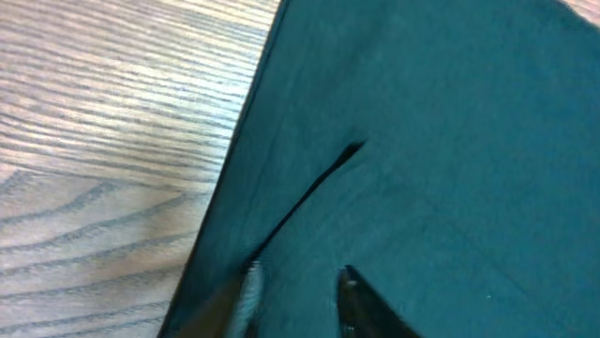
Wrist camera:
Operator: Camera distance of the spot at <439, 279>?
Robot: 17.4 cm
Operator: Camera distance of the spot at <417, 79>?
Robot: 18.3 cm
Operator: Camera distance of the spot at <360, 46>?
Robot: 17.4 cm
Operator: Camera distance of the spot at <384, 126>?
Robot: 17.5 cm
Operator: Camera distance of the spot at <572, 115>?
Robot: 22.2 cm
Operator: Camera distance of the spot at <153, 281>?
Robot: 13.4 cm
